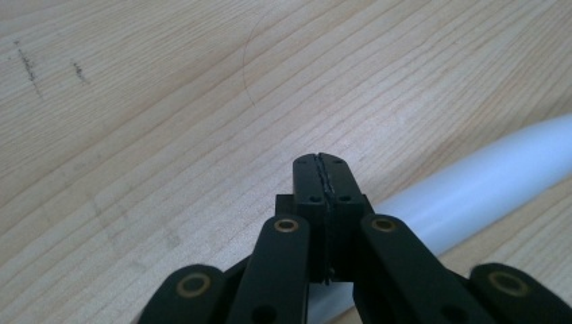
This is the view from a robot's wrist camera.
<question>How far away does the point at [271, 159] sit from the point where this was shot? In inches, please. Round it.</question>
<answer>Maybe 5 inches.</answer>
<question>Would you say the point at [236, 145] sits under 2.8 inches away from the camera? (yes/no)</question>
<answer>no</answer>
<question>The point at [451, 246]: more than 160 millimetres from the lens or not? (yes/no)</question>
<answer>no</answer>
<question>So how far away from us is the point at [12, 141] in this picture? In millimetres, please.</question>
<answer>Its depth is about 136 millimetres.</answer>
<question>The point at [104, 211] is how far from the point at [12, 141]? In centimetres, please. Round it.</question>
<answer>It's about 6 centimetres.</answer>
